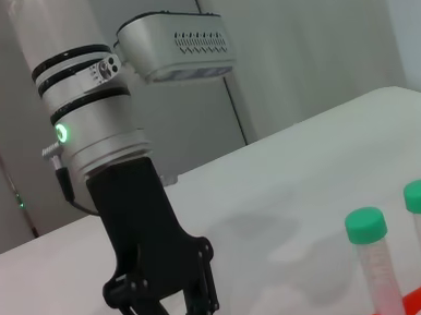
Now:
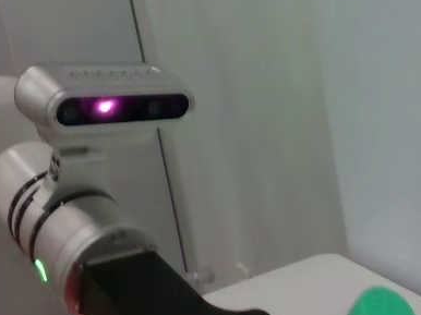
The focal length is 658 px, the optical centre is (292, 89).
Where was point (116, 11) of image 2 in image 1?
out of view
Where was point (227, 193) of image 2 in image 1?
[275, 56]
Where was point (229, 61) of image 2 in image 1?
out of view
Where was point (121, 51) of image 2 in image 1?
out of view
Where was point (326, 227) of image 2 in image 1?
[378, 71]
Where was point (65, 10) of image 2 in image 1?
out of view
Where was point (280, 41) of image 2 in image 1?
out of view
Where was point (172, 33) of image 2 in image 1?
out of view
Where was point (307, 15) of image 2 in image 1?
out of view
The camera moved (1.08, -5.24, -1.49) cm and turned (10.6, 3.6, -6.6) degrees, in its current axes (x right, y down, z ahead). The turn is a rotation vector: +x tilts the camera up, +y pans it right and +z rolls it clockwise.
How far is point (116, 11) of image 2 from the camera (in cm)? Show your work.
Match in image 1: out of view, so can't triangulate
Depth ≈ 217.1 cm
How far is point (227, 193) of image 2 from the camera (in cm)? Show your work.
Match in image 1: (275, 56)
Lens distortion: small
With the camera's turn undone = (275, 56) rotated by (-10.6, -3.6, 6.6) degrees = (230, 174)
Disparity in y = 174 − 193 = -19 px
Pixels from centre = 174 − 89 = 85 px
Depth = (focal length × move down − pixels from centre × move ahead) ÷ disparity = (658 × (-5.24) − 85 × (-1.49)) ÷ (-19) = (-3447.92 − (-126.65)) ÷ (-19) = -3321.27 ÷ (-19) = 174.8 cm
